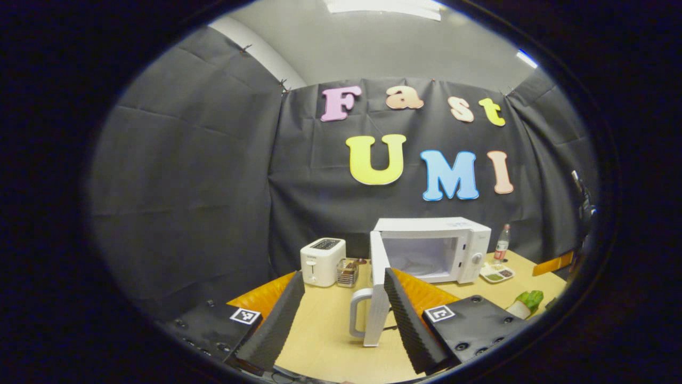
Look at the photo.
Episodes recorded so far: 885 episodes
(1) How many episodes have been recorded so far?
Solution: So far, 885 episodes have been recorded.
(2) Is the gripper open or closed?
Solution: The gripper is open.
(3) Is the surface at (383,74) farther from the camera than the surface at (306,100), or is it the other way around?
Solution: The surface at (383,74)
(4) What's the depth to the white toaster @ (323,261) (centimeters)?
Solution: Around 57.8 cm
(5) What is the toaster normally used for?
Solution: It is normally used for browning slices of bread.
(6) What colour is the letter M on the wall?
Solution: Blue
